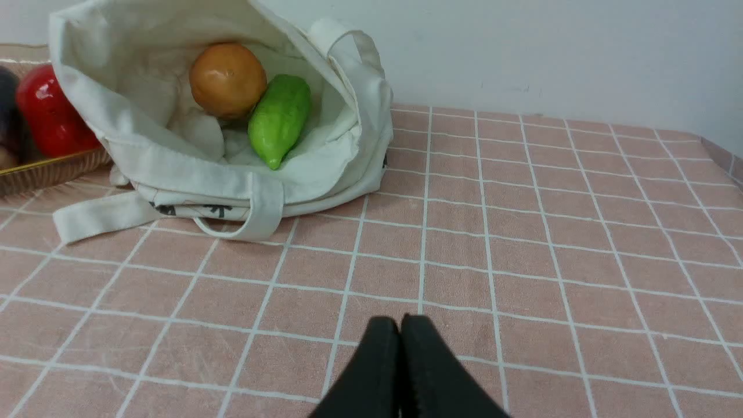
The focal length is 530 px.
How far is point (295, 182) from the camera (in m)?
0.367
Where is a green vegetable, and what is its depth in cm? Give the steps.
Position in the image: (282, 109)
Edges: (255, 108), (301, 131)
Apparent span = √((301 − 255)² + (131 − 108)²) = 51 px
True span ≈ 3.8 cm
Distance = focal length × true span / apparent span = 530 × 3.8 / 51 = 39.5 cm
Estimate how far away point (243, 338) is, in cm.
28.0
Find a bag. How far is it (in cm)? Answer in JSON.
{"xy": [127, 44], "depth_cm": 34.7}
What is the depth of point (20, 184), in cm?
35.2
